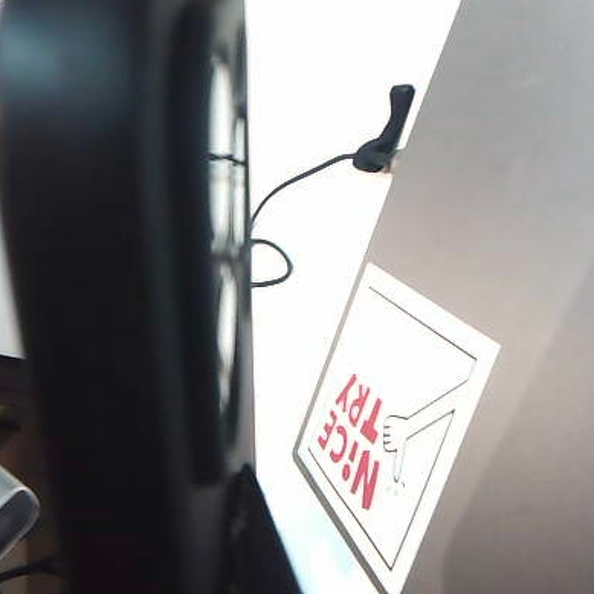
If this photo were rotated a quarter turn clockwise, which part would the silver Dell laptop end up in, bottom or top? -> bottom
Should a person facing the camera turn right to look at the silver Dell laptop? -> no
